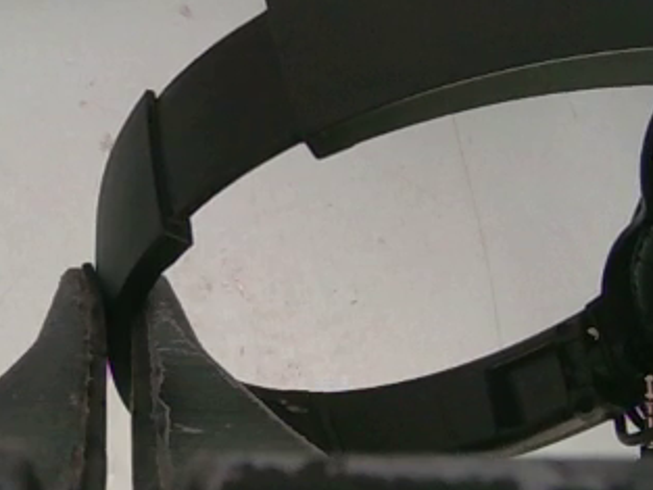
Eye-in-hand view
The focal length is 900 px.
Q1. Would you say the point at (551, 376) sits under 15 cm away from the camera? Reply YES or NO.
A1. NO

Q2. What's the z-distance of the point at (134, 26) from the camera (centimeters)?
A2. ~39.5 cm

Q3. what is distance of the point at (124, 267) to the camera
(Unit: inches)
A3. ~4.7 in

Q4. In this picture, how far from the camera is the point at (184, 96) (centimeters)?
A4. ~11.4 cm

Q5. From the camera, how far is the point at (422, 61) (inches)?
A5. ~3.9 in

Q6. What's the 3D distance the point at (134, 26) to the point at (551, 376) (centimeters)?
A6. ~25.1 cm

